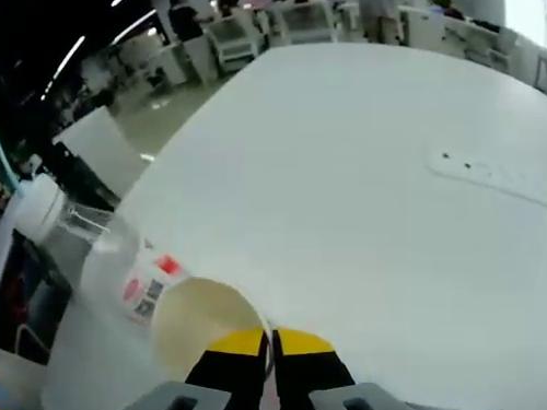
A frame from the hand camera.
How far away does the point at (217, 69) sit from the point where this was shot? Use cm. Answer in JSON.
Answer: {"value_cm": 268.4}
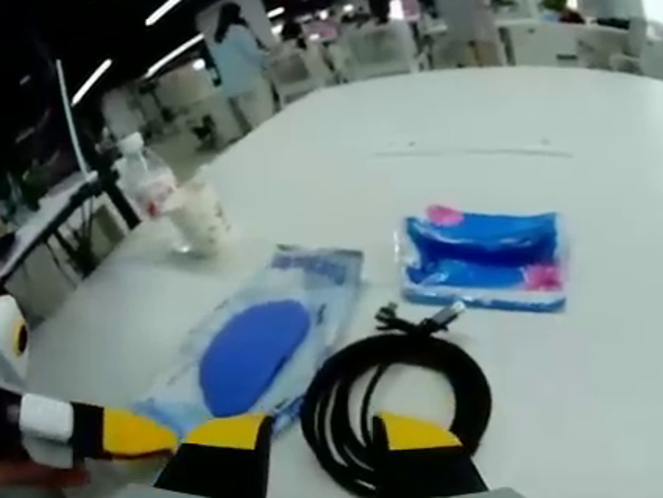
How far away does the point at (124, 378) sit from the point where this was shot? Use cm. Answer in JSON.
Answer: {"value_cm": 27.0}
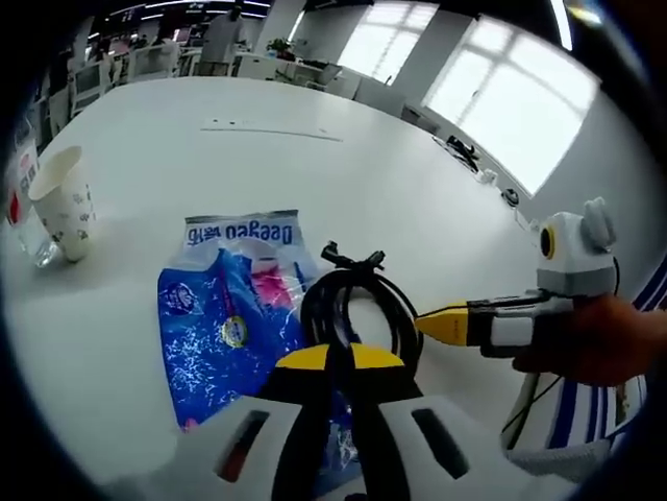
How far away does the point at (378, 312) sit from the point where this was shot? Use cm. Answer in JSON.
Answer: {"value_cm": 18.9}
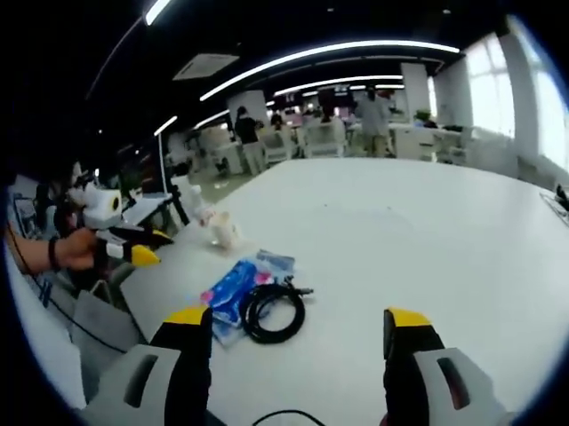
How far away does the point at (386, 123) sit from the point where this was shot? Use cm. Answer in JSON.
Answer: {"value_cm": 222.3}
